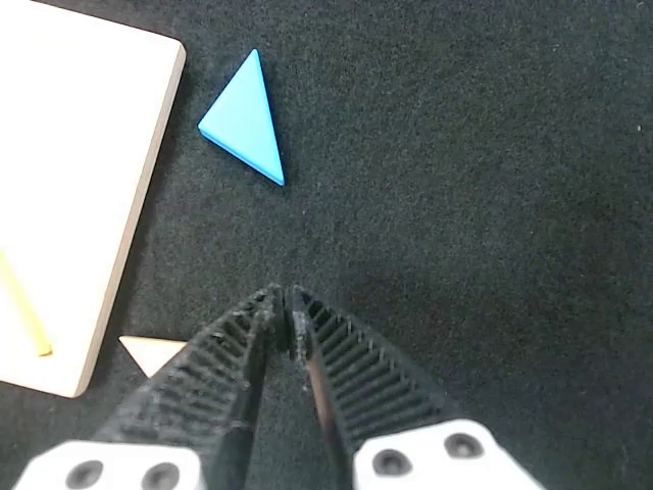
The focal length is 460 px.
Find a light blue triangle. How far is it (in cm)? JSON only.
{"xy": [246, 119], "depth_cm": 15.5}
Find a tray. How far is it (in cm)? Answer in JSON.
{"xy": [83, 203], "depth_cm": 15.1}
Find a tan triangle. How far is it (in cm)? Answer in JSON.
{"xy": [154, 352], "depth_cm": 14.7}
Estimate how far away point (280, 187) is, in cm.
16.1
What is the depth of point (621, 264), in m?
0.165
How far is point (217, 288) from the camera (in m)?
0.156
